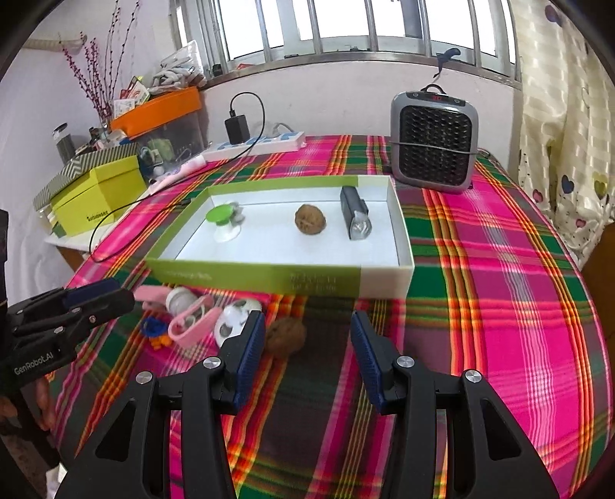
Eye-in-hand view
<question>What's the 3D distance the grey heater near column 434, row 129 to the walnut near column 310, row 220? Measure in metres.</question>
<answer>0.190 metres</answer>
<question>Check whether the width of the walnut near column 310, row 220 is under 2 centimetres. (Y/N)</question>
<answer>N</answer>
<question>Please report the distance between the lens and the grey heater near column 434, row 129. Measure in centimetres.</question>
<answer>22.1 centimetres</answer>
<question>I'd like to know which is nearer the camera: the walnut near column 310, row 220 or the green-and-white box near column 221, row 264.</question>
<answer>The green-and-white box</answer>
